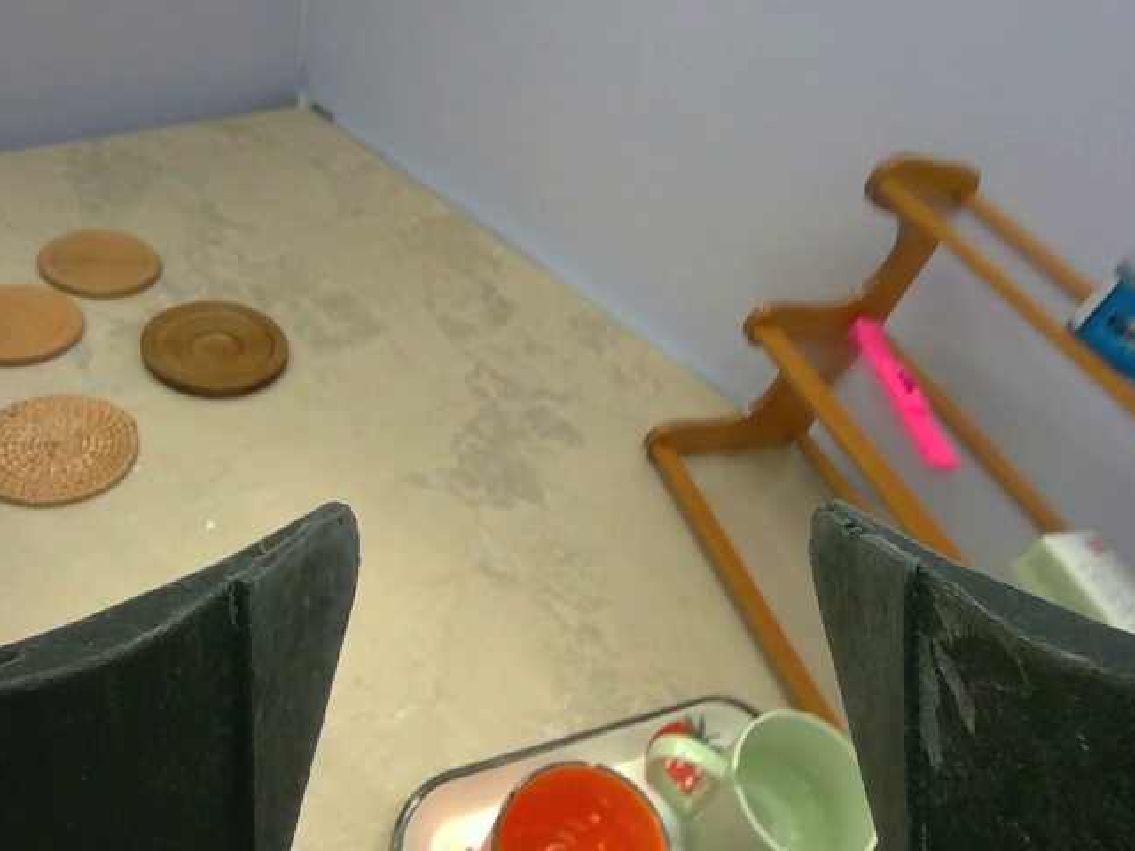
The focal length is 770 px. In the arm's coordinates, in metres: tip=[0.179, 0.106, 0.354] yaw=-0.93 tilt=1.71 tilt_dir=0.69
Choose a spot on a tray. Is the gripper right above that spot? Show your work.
Tray: at (460, 802)
Spot straight below the gripper: below the picture
Gap right in the picture ≈ 0.021 m
Gap up in the picture ≈ 0.080 m
Picture right, in the arm's axes = (cos(yaw), sin(yaw)) = (cos(-0.93), sin(-0.93)) = (0.598, -0.802)
Picture up, in the arm's axes = (-sin(yaw), cos(yaw)) = (0.802, 0.598)
Move = gap right · picture right + gap up · picture up = 0.021 · (0.598, -0.802) + 0.080 · (0.802, 0.598) = (0.077, 0.031) m
New position = tip + move = (0.179, 0.106) + (0.077, 0.031) = (0.256, 0.137) m
Distance to move = √(0.077² + 0.031²) = 0.083 m
Lined up (within 0.02 m)? 0.083 ≥ 0.02, so no
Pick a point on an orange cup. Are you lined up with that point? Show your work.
Orange cup: at (575, 807)
Spot straight below the gripper: below the picture
Gap right in the picture ≈ 0.077 m
Gap up in the picture ≈ 0.067 m
Picture right, in the arm's axes = (cos(yaw), sin(yaw)) = (cos(-0.93), sin(-0.93)) = (0.598, -0.802)
Picture up, in the arm's axes = (-sin(yaw), cos(yaw)) = (0.802, 0.598)
Move = gap right · picture right + gap up · picture up = 0.077 · (0.598, -0.802) + 0.067 · (0.802, 0.598) = (0.100, -0.022) m
New position = tip + move = (0.179, 0.106) + (0.100, -0.022) = (0.279, 0.084) m
Distance to move = √(0.100² + (-0.022)²) = 0.102 m
Lined up (within 0.02 m)? 0.102 ≥ 0.02, so no
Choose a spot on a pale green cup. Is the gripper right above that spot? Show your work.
Pale green cup: at (779, 802)
Spot straight below the gripper: below the picture
Gap right in the picture ≈ 0.215 m
Gap up in the picture ≈ 0.096 m
Picture right, in the arm's axes = (cos(yaw), sin(yaw)) = (cos(-0.93), sin(-0.93)) = (0.598, -0.802)
Picture up, in the arm's axes = (-sin(yaw), cos(yaw)) = (0.802, 0.598)
Move = gap right · picture right + gap up · picture up = 0.215 · (0.598, -0.802) + 0.096 · (0.802, 0.598) = (0.206, -0.115) m
New position = tip + move = (0.179, 0.106) + (0.206, -0.115) = (0.385, -0.009) m
Distance to move = √(0.206² + (-0.115)²) = 0.236 m
Lined up (within 0.02 m)? 0.236 ≥ 0.02, so no
